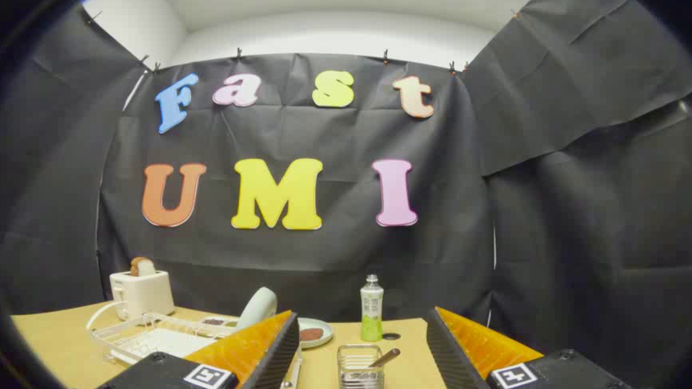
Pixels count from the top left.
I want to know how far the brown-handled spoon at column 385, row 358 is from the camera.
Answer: About 0.290 m
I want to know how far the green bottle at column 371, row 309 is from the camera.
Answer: About 0.571 m
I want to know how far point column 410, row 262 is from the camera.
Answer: About 0.901 m
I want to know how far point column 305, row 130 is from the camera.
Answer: About 1.058 m
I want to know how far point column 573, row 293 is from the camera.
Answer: About 0.454 m
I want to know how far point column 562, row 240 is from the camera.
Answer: About 0.552 m
